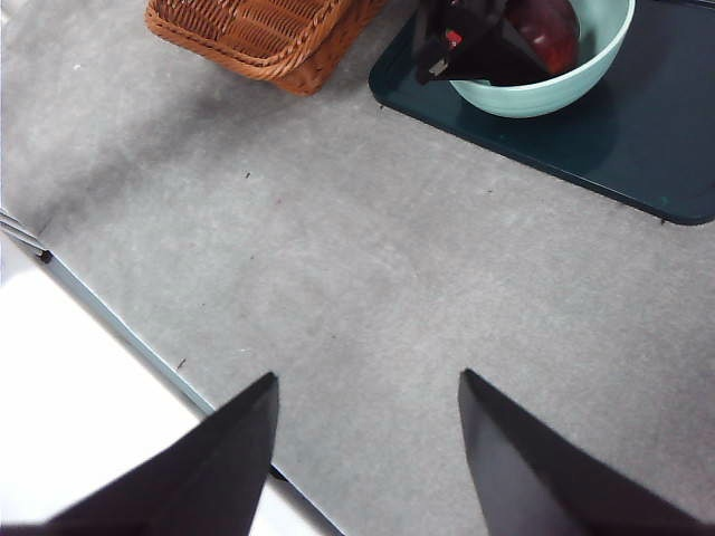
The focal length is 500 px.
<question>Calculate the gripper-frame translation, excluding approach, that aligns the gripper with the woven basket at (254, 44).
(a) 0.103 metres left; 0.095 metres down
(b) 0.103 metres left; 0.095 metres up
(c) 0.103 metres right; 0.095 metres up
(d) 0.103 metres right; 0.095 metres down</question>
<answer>b</answer>
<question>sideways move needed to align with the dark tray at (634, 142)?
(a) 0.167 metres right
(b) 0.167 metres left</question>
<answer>a</answer>
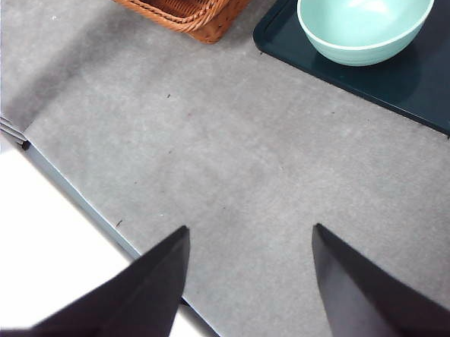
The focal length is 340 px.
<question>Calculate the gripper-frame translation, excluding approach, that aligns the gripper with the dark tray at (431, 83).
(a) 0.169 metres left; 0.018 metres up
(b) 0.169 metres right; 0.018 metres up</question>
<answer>b</answer>
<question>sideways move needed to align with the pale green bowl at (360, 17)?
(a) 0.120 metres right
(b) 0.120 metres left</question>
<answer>a</answer>
